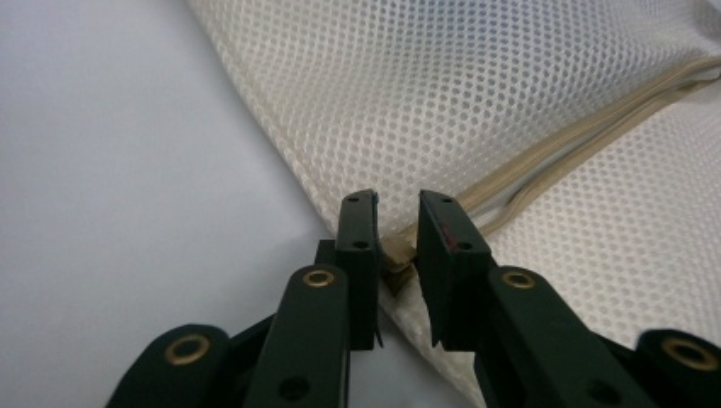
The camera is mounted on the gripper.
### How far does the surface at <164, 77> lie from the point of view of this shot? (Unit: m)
0.16

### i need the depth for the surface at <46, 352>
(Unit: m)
0.10

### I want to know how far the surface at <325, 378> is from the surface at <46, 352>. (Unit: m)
0.09

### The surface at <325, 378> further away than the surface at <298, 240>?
no

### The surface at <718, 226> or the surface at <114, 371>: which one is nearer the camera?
surface at <114, 371>

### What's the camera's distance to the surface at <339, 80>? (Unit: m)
0.14

